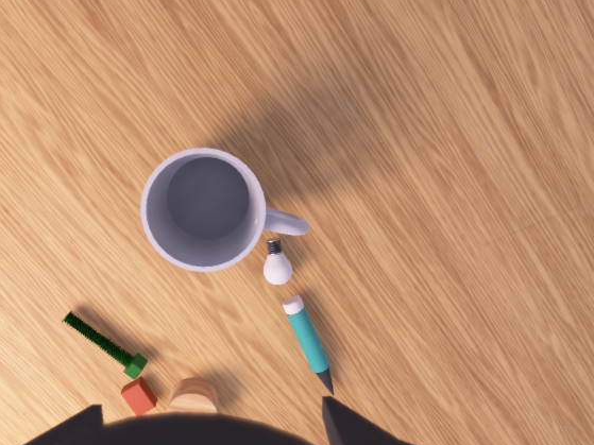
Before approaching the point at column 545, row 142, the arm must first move 265 millimetres right and 82 millimetres up.
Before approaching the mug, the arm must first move 19 millimetres left and 28 millimetres up.
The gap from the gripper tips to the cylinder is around 239 millimetres.
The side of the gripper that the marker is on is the right.
